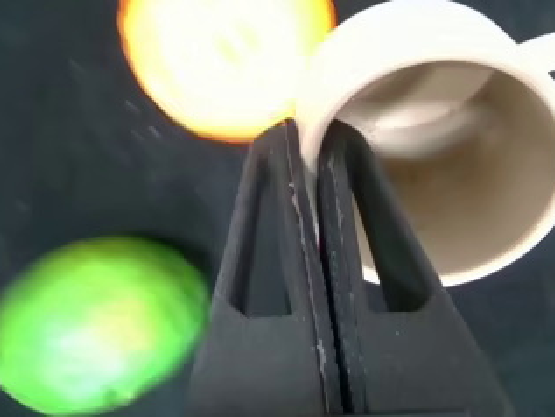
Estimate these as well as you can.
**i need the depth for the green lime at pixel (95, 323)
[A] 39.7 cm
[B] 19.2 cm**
B

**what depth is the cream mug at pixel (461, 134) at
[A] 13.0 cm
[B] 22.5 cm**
A

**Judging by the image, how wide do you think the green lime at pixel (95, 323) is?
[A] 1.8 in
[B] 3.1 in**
B

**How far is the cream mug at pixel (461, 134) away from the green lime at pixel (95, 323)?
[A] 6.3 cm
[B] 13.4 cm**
B

